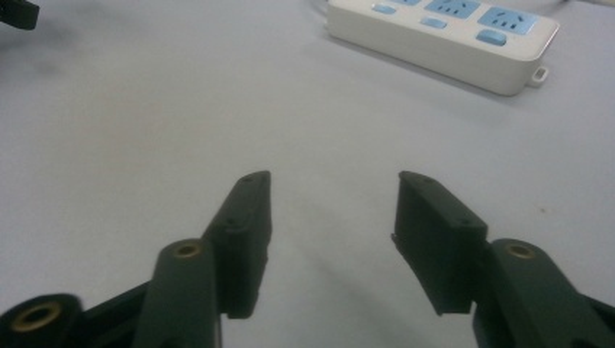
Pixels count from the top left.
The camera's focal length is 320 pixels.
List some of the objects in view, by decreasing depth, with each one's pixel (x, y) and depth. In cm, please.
white power strip: [488, 47], 20.7 cm
black plastic part: [540, 306], 6.4 cm

